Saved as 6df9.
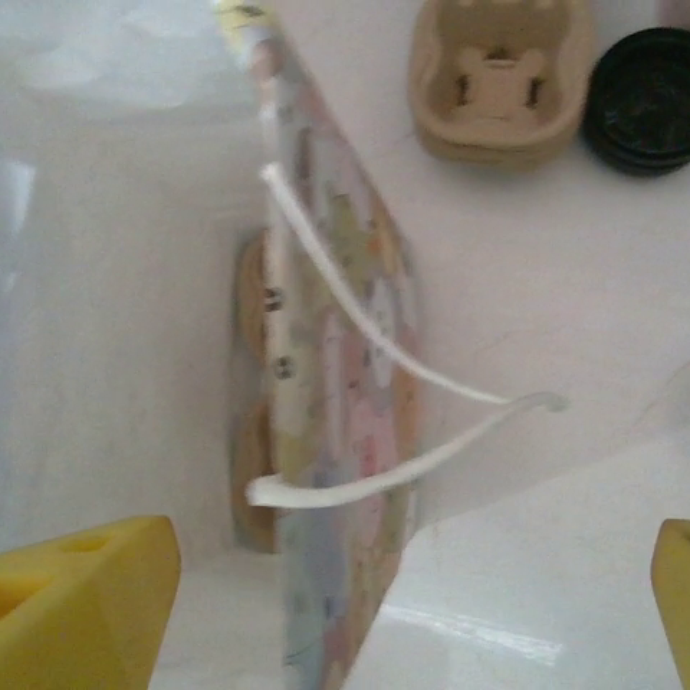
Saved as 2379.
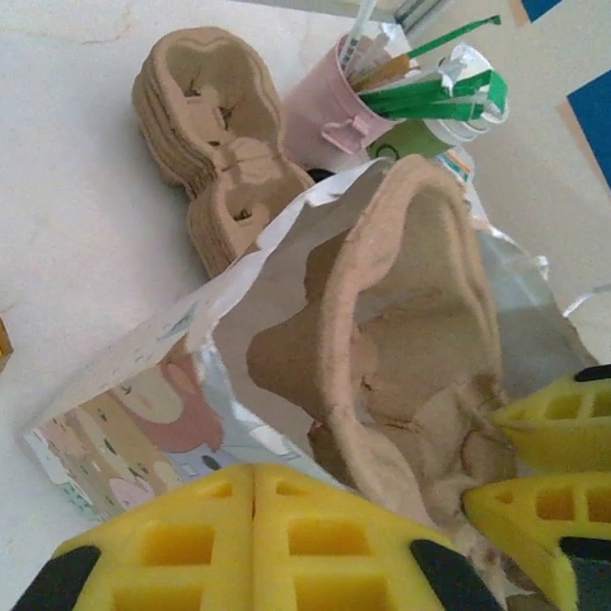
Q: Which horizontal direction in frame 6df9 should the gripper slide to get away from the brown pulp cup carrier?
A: Left
